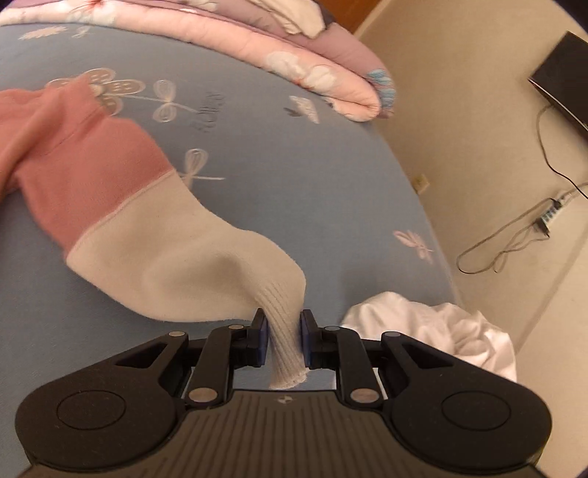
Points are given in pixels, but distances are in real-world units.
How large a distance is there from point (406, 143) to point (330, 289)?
4.728 feet

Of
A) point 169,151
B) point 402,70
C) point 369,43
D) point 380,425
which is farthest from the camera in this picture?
point 369,43

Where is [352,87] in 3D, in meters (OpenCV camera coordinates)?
(0.194, -0.474, 0.676)

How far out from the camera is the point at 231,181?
0.989 ft

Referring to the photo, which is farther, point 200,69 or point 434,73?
point 434,73

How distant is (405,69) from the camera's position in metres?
1.439

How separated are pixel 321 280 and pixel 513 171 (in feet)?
3.629

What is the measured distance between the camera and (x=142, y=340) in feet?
0.548

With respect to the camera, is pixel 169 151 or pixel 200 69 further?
pixel 200 69

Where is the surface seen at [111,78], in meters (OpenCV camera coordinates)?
(-0.279, -0.279, 0.309)

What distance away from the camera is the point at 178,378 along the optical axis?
69 millimetres

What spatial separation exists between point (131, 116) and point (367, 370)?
369 millimetres

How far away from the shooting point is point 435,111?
121.2cm

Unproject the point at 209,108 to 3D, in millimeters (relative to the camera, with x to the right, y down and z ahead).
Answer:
(-116, -222, 372)

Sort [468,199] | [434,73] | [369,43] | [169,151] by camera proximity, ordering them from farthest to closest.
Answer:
1. [369,43]
2. [434,73]
3. [468,199]
4. [169,151]

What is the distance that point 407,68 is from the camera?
4.643 ft

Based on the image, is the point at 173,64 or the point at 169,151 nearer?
the point at 169,151

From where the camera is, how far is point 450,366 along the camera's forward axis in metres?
0.062

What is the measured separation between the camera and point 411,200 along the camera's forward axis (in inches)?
23.05

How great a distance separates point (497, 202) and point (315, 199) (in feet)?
3.239

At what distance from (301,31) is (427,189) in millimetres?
994

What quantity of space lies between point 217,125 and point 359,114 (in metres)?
0.542

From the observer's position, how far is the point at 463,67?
1.020 meters
